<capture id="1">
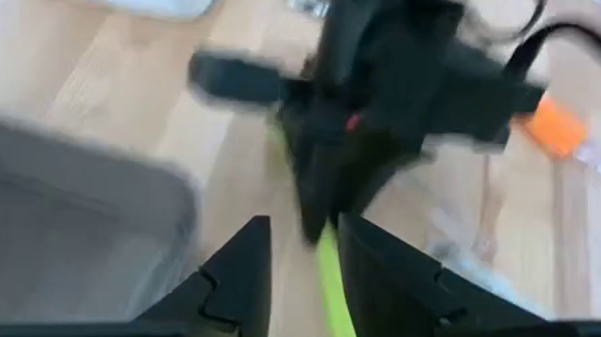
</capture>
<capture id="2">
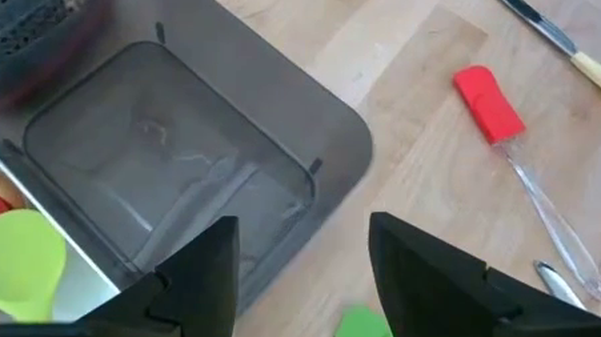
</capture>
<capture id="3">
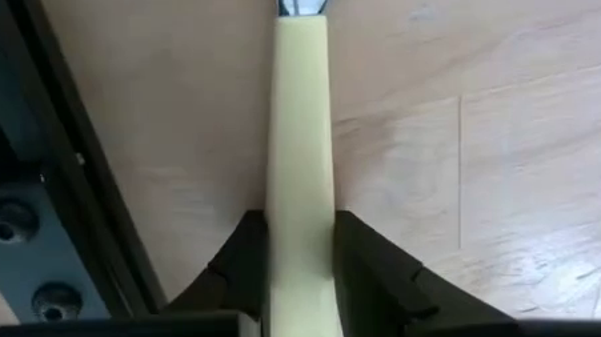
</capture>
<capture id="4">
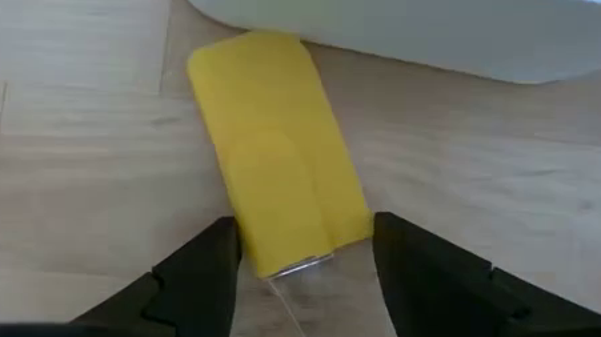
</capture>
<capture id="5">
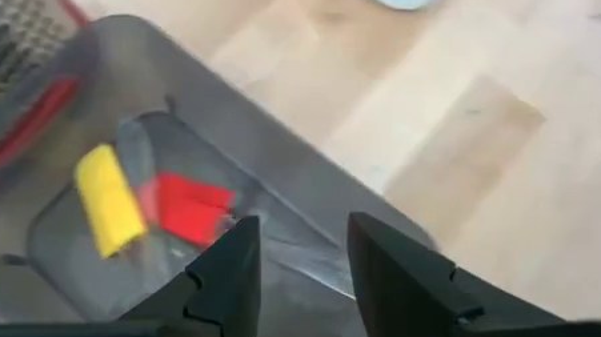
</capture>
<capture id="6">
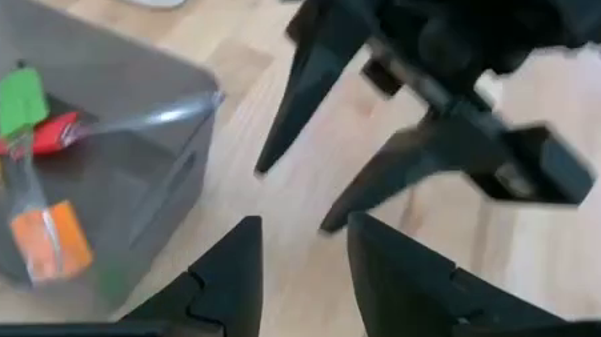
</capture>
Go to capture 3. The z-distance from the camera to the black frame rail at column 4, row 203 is 67 mm.
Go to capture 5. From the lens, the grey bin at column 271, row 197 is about 252 mm away.
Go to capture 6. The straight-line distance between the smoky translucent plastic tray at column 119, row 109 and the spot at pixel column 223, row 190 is 98 mm.
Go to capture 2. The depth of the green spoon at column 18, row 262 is 186 mm.
